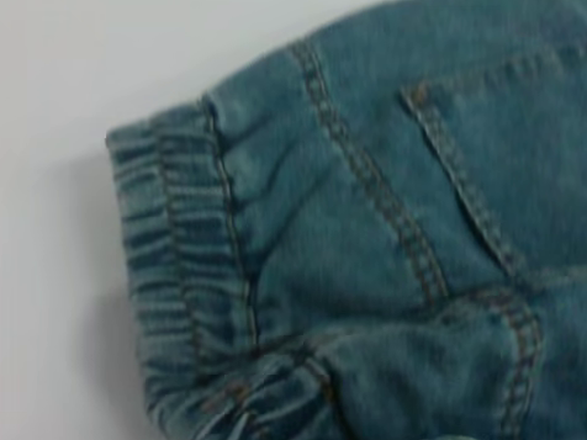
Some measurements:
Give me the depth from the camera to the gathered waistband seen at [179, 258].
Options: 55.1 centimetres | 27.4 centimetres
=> 27.4 centimetres
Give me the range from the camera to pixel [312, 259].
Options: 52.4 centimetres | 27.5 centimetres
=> 27.5 centimetres
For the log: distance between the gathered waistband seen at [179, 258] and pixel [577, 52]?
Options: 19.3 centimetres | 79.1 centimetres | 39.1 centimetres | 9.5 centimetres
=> 19.3 centimetres
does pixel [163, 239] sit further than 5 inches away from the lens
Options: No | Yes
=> Yes
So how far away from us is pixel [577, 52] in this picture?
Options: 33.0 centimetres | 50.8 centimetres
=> 33.0 centimetres
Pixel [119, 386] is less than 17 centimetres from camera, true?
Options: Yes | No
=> No
